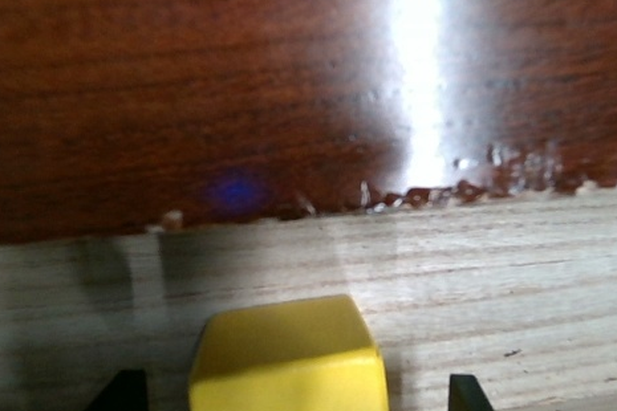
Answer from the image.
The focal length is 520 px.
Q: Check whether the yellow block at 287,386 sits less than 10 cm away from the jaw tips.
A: Yes
